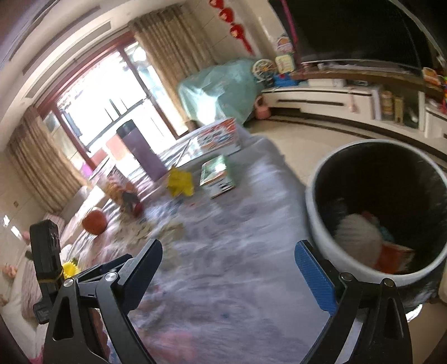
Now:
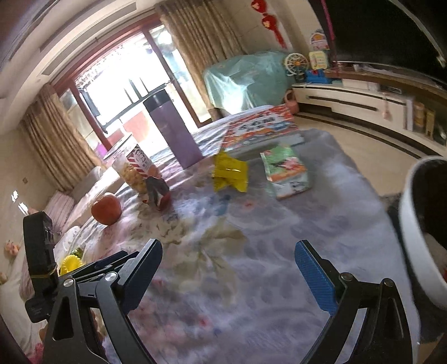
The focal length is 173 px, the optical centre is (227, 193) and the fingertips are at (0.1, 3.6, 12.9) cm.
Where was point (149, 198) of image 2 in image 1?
[126, 208]
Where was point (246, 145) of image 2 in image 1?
[194, 158]
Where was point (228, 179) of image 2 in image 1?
[179, 187]
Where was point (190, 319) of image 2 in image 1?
[150, 289]
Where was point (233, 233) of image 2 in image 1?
[178, 225]
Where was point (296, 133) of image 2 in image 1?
[233, 143]
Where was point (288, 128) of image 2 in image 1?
[228, 140]
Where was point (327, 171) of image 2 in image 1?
[251, 172]
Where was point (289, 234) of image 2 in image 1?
[213, 222]
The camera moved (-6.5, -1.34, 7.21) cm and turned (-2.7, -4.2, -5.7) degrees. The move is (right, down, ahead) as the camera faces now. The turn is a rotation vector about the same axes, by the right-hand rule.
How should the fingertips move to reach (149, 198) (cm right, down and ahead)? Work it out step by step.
Match in image 1: (126, 208)
Lens distortion: too large to triangulate
Depth by eye ≈ 30.7 cm
Right of the camera ≈ -14.9 cm
Down from the camera ≈ 1.0 cm
Offset = (right, down, depth) - fingertips = (-14.9, 1.0, 30.7) - (0.1, 3.6, 12.9) = (-15.0, -2.6, 17.8) cm
If I closed now, would that point be between the fingertips? no
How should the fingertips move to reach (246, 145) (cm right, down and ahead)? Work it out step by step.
Match in image 1: (194, 158)
Lens distortion: small
Corrected for the turn = (194, 158) rotated by (2.7, 4.2, 5.7) degrees = (211, 147)
Shift in x = 211 - 246 = -35 px
Pixels from centre = 211 - 227 = -16 px
Depth = (focal length · move right - pixels from centre · move ahead) / shift = (173 · (-6.5) - (-16) · 7.21) / (-35) = (-1124.5 - (-115.36)) / (-35) = -1009.14 / (-35) = 28.8 cm
Right of the camera ≈ 3.4 cm
Down from the camera ≈ -8.3 cm
Offset = (right, down, depth) - fingertips = (3.4, -8.3, 28.8) - (0.1, 3.6, 12.9) = (3.3, -11.9, 15.9) cm
If I closed now, would that point be between the fingertips? no
